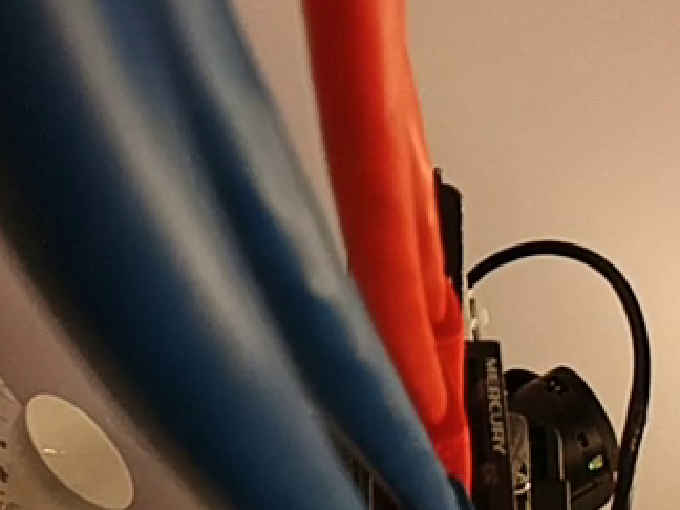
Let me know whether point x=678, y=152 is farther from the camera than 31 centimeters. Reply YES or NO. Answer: YES
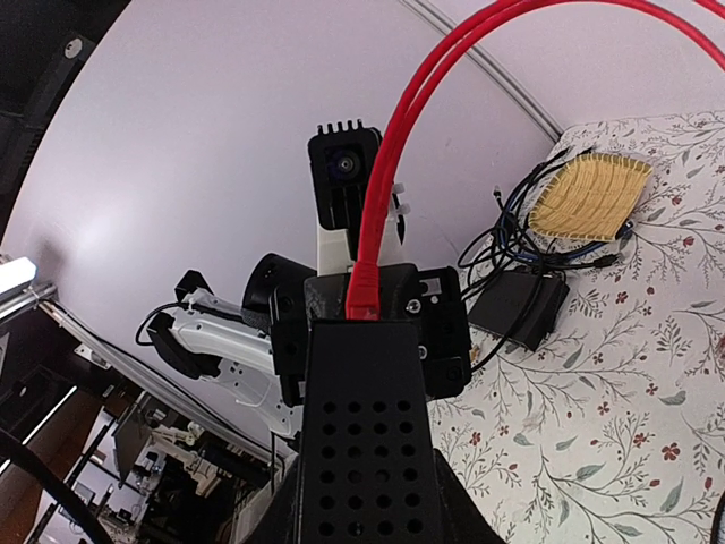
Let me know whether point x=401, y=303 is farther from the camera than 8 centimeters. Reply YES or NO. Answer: YES
